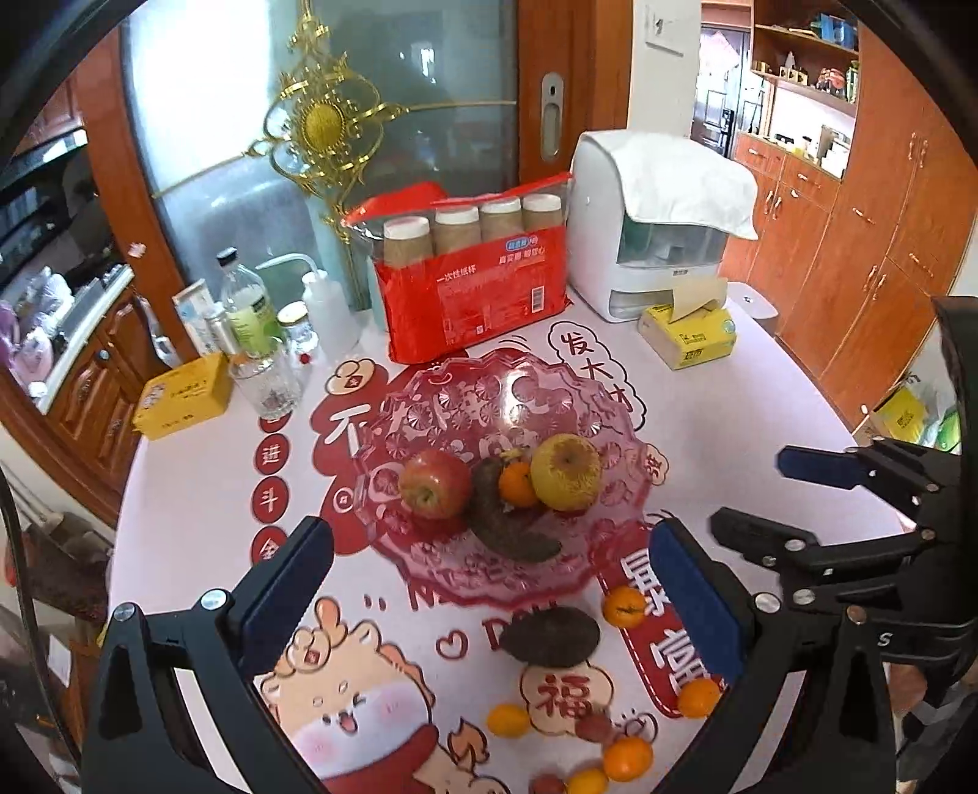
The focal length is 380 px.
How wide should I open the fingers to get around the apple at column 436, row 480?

~64 millimeters.

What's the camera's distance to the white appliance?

~380 millimeters.

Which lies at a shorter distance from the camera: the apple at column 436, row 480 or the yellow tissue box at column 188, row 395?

The apple.

